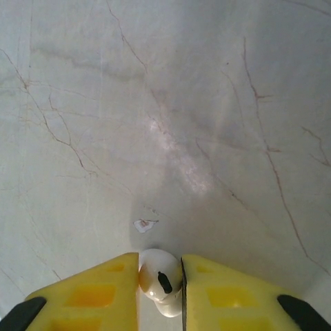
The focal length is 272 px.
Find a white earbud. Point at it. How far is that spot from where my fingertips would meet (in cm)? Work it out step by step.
Where the fingertips would meet: at (161, 268), depth ≈ 9.3 cm
White earbud: at (160, 279), depth ≈ 8.8 cm
Ahead = object depth - fingertip depth = 8.8 - 9.3 = -0.5 cm
Right of the fingertips ≈ 0.0 cm
Down from the fingertips ≈ 0.2 cm
Total distance = √(ahead² + right² + down²) = √((-0.5)² + 0.0² + 0.2²) = 0.5 cm
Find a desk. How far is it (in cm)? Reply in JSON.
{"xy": [77, 103], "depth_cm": 11.2}
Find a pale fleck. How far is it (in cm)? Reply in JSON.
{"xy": [144, 224], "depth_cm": 10.3}
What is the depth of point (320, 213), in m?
0.069
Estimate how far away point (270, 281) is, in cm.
8.0
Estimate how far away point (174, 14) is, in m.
0.083
